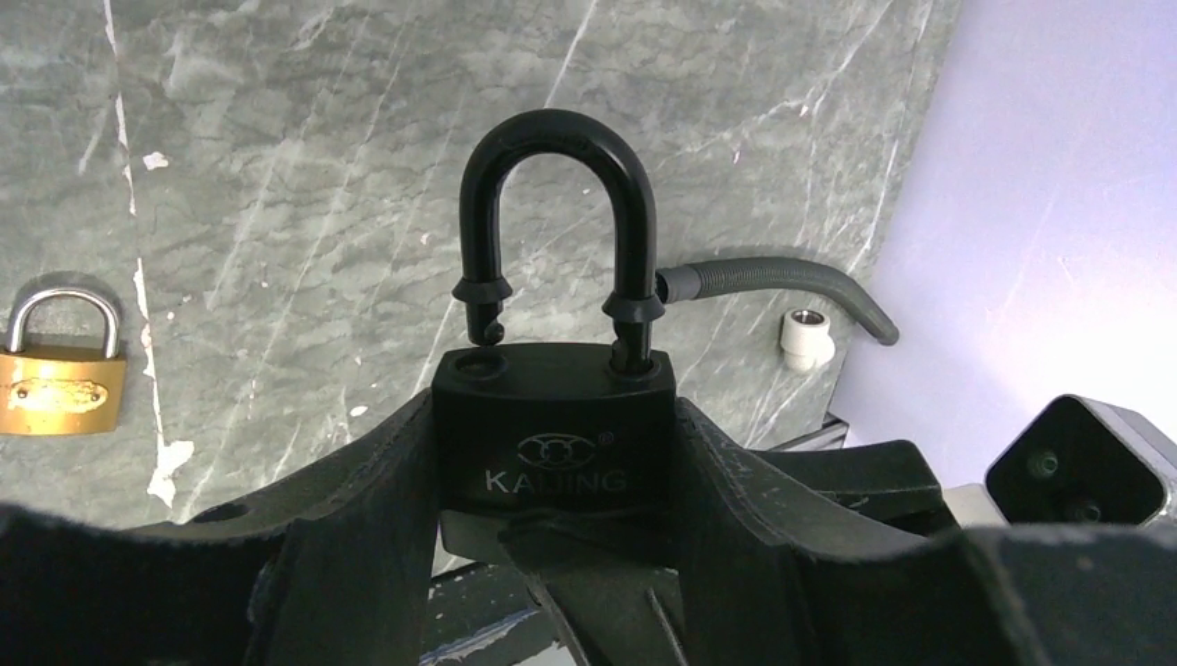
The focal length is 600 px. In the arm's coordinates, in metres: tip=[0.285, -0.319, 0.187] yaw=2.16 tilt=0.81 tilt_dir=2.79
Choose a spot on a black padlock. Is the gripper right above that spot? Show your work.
Black padlock: pixel (555, 423)
Where the gripper would land: (562, 406)
Error right in the image: about -0.014 m
Error up in the image: about 0.011 m (measured in the arm's xy plane; from this camera angle, the point appears below the landing spot)
Image right, in the arm's axes = (cos(yaw), sin(yaw)) = (cos(2.16), sin(2.16)) = (-0.556, 0.831)
Image up, in the arm's axes = (-sin(yaw), cos(yaw)) = (-0.831, -0.556)
Move = error right * image right + error up * image up = -0.014 * (-0.556, 0.831) + 0.011 * (-0.831, -0.556) = (-0.001, -0.018) m
Goal = tip + move = (0.285, -0.319) + (-0.001, -0.018) = (0.284, -0.337) m
Distance to move = sqrt((-0.001)^2 + (-0.018)^2) = 0.018 m
Lined up (within 0.02 m)? 0.018 < 0.02, so yes
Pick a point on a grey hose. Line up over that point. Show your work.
Grey hose: pixel (777, 278)
Where the gripper would land: (562, 406)
Error right in the image: about 0.316 m
Error up in the image: about -0.076 m (measured in the arm's xy plane; from this camera angle, the point appears above the landing spot)
Image right, in the arm's axes = (cos(yaw), sin(yaw)) = (cos(2.16), sin(2.16)) = (-0.556, 0.831)
Image up, in the arm's axes = (-sin(yaw), cos(yaw)) = (-0.831, -0.556)
Move = error right * image right + error up * image up = 0.316 * (-0.556, 0.831) + (-0.076) * (-0.831, -0.556) = (-0.113, 0.305) m
Goal = tip + move = (0.285, -0.319) + (-0.113, 0.305) = (0.172, -0.014) m
Distance to move = sqrt((-0.113)^2 + 0.305^2) = 0.325 m
Lined up before the move (within 0.02 m)? 0.325 >= 0.02, so no
